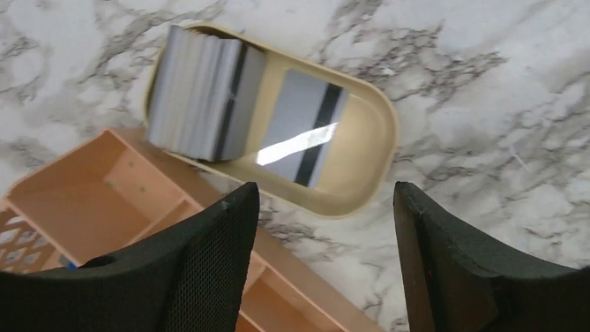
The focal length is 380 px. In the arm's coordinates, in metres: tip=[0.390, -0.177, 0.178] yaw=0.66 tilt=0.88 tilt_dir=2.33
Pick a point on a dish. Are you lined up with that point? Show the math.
Dish: pixel (382, 116)
Where the gripper would land, going straight down: (358, 165)
Offset right in the image ≈ 0.020 m
Offset up in the image ≈ 0.039 m
Image right, in the arm's axes = (cos(yaw), sin(yaw)) = (cos(0.66), sin(0.66)) = (0.790, 0.613)
Image up, in the arm's axes = (-sin(yaw), cos(yaw)) = (-0.613, 0.790)
Move = offset right × image right + offset up × image up = 0.020 × (0.790, 0.613) + 0.039 × (-0.613, 0.790) = (-0.008, 0.043) m
Target = tip + move = (0.390, -0.177) + (-0.008, 0.043) = (0.382, -0.134) m
Length of the move = √((-0.008)² + 0.043²) = 0.044 m
Lined up (within 0.02 m)? 0.044 ≥ 0.02, so no
